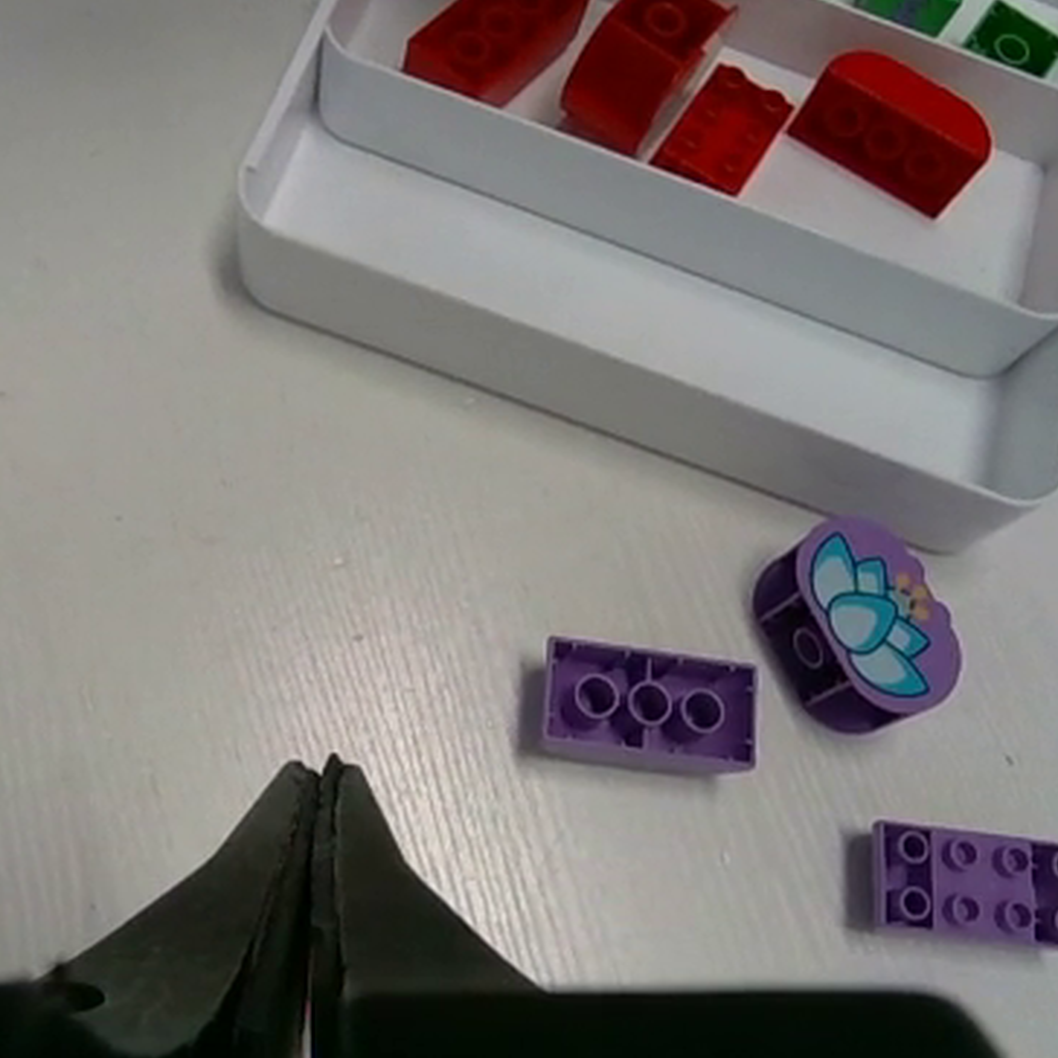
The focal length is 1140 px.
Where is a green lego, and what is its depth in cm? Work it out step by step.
Location: (1012, 39)
Opposite edges: (981, 22), (1053, 66)
Apparent size = √((1053 - 981)² + (66 - 22)²) = 84 px
Actual size ≈ 3.1 cm
Depth = focal length × actual size / apparent size = 1140 × 3.1 / 84 = 42.1 cm
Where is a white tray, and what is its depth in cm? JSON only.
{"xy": [475, 306], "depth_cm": 33.9}
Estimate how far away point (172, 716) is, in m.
0.338
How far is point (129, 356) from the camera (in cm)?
36.9
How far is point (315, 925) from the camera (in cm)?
9.7
